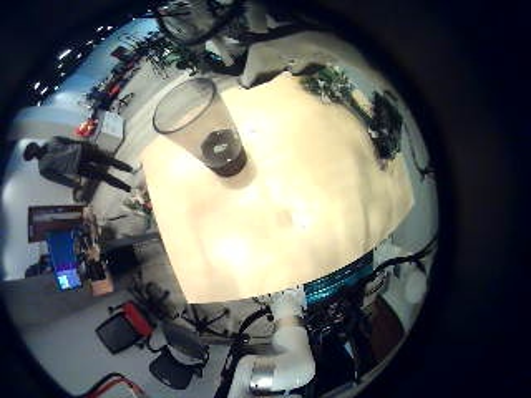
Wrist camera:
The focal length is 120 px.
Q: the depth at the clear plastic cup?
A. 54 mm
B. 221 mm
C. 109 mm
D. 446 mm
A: B.
